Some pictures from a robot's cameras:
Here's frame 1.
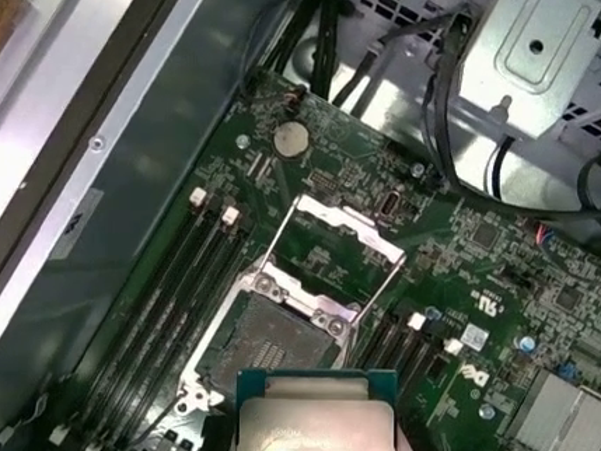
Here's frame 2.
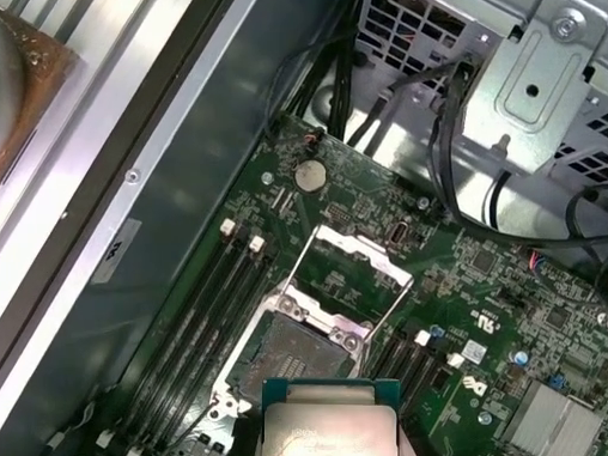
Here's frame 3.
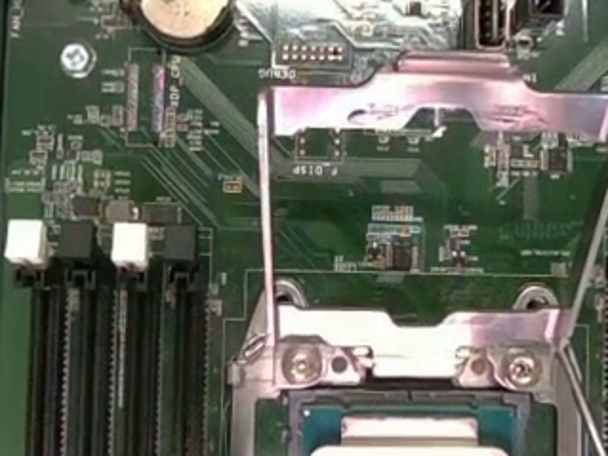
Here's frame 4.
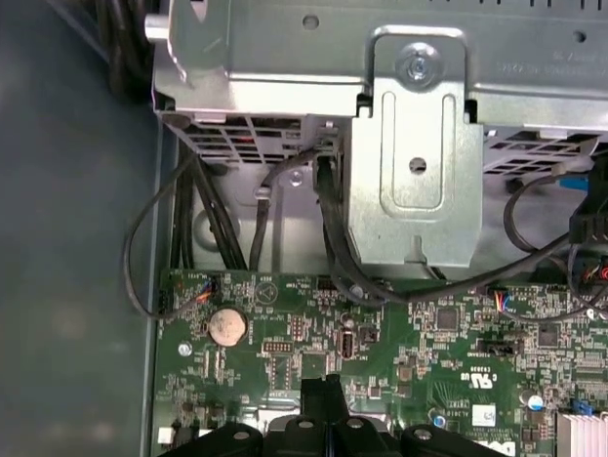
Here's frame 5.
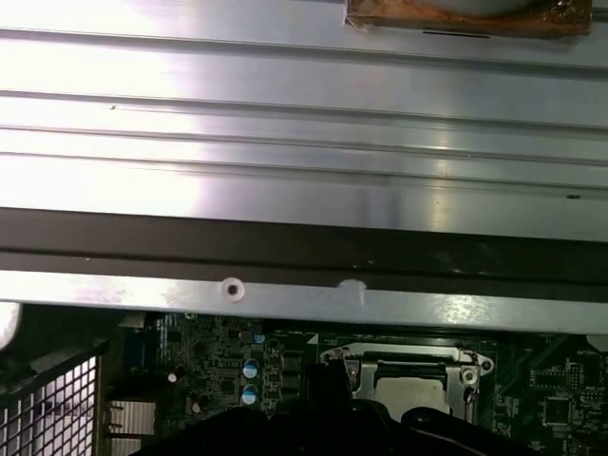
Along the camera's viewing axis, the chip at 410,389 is 213 millimetres out.
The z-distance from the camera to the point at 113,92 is 245 millimetres.
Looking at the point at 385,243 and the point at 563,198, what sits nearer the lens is the point at 385,243.
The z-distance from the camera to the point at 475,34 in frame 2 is 243 millimetres.
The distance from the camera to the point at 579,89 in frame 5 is 249 millimetres.
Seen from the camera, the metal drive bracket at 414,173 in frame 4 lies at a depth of 139 millimetres.
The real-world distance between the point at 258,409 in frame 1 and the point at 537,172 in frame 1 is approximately 252 millimetres.
